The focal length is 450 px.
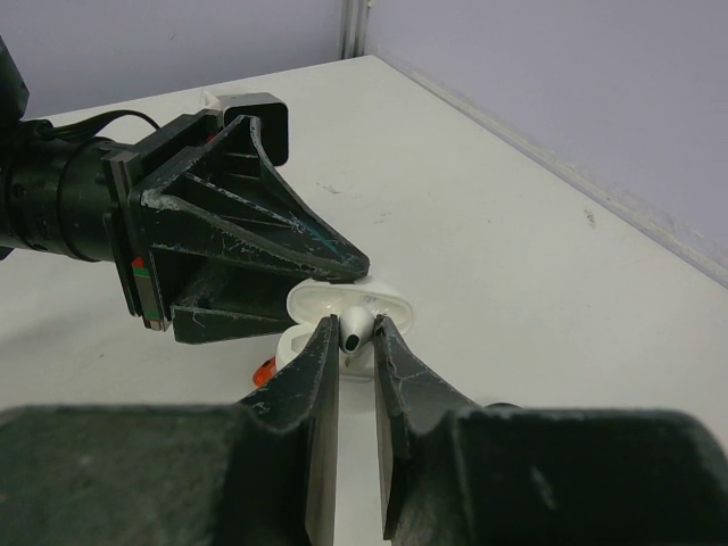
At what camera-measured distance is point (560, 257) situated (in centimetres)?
44.8

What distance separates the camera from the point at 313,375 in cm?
9.2

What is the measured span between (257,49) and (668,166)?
561mm

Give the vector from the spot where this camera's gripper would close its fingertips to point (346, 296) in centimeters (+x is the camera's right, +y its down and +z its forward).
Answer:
(-0.4, -0.9, 1.1)

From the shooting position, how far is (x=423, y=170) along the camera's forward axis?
0.522m

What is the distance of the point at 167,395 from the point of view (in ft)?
0.989

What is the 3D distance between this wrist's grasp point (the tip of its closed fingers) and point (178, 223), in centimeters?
7.2

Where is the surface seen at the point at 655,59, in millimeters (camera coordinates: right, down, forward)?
(283, -209, 427)

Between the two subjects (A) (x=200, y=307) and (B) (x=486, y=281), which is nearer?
(A) (x=200, y=307)

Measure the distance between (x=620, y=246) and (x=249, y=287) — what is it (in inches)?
17.10

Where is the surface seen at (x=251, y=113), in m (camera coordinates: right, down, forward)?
(-0.065, -0.093, 0.255)

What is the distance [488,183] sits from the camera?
0.521 metres

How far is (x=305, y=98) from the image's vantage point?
1.974ft

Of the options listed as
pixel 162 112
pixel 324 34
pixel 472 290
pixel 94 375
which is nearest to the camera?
pixel 94 375

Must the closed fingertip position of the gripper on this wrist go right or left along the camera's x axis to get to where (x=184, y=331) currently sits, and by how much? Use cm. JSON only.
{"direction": "left", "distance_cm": 7.2}

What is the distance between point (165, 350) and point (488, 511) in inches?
13.12

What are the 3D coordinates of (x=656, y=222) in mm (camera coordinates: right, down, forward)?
(322, -57, 483)

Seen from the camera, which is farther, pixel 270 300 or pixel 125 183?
pixel 270 300

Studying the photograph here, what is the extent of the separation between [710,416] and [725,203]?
215 mm

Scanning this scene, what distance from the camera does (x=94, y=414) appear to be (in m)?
0.034

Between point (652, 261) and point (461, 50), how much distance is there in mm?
363

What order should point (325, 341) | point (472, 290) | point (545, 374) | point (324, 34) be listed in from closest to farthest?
1. point (325, 341)
2. point (545, 374)
3. point (472, 290)
4. point (324, 34)

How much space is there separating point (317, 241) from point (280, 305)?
0.031 metres

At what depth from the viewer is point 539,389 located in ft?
1.121

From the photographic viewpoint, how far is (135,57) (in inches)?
22.28

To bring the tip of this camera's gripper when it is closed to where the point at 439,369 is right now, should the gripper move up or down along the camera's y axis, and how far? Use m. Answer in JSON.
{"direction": "down", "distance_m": 0.056}

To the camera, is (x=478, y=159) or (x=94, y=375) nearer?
(x=94, y=375)
